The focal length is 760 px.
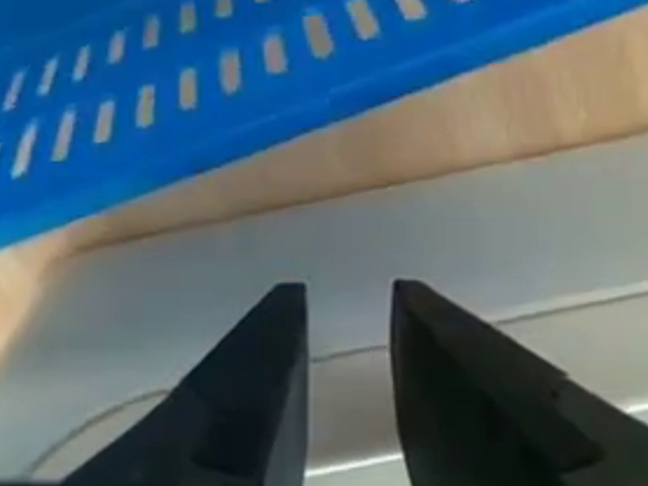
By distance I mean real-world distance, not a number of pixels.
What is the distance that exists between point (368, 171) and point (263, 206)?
1.27 inches

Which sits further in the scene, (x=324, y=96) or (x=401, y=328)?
(x=324, y=96)

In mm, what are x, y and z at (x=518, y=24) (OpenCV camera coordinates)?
(33, -37, 126)

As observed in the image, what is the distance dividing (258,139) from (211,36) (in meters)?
0.044

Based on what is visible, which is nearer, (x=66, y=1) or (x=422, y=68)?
(x=422, y=68)

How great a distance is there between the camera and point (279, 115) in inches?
5.19

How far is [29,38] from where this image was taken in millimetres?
189

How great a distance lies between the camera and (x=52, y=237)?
0.725ft

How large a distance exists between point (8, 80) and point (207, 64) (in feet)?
0.205

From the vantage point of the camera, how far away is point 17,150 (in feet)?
0.527

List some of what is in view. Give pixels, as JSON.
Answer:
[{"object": "white basket", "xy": [574, 330]}]

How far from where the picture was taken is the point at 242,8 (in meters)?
0.169

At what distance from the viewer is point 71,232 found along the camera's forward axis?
22.1cm

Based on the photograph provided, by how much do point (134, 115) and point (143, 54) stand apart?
26mm

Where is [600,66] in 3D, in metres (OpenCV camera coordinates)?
(0.075, -0.048, 0.206)

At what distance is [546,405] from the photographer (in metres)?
0.071

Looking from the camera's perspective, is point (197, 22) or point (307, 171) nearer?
point (197, 22)

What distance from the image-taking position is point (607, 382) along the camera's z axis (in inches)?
4.89
